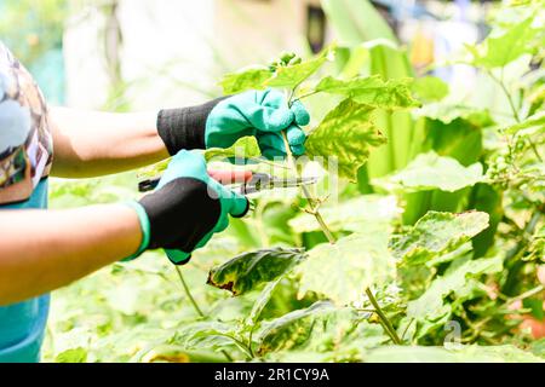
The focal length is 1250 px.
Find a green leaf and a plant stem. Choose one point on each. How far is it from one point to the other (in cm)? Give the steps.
Green leaf: pixel (351, 214), depth ≈ 154.2 cm
Plant stem: pixel (333, 241), depth ≈ 129.5 cm
Difference across the image ≈ 4.2 cm
Depth difference = 154.2 - 129.5 = 24.7 cm
Straight-line distance = √(difference across the image² + depth difference²) = √(4.2² + 24.7²) = 25.1 cm
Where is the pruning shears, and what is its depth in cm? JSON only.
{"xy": [241, 182], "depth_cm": 139.9}
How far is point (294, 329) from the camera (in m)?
1.343
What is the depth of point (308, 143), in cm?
135.7
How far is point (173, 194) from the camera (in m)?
1.250
